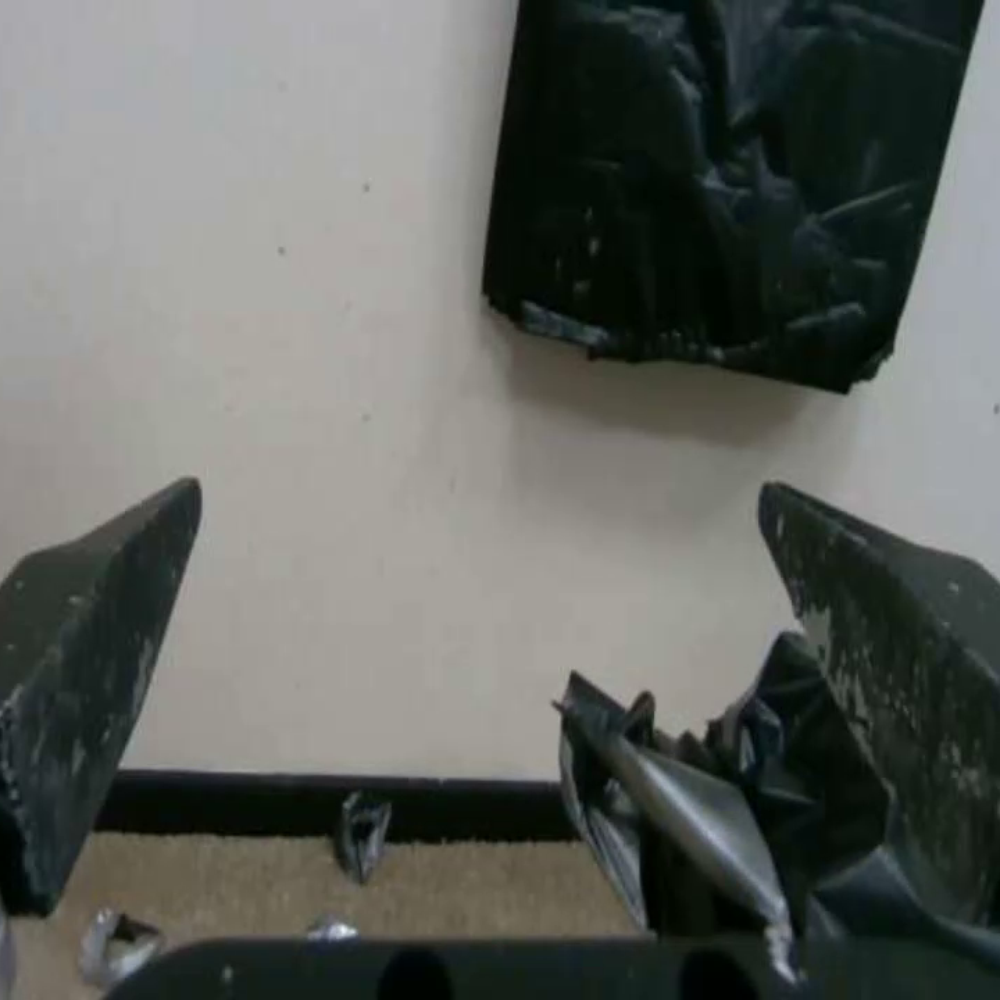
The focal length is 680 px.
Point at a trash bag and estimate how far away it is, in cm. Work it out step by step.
Position in the image: (718, 168)
Opposite edges: (502, 137), (932, 199)
Apparent size = sqrt((932 - 502)**2 + (199 - 137)**2) = 434 px
Real size ~ 30.8 cm
Distance = focal length * real size / apparent size = 680 * 30.8 / 434 = 48.3 cm
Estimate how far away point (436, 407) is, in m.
0.55
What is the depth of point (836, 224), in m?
0.47
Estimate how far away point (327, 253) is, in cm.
50.7
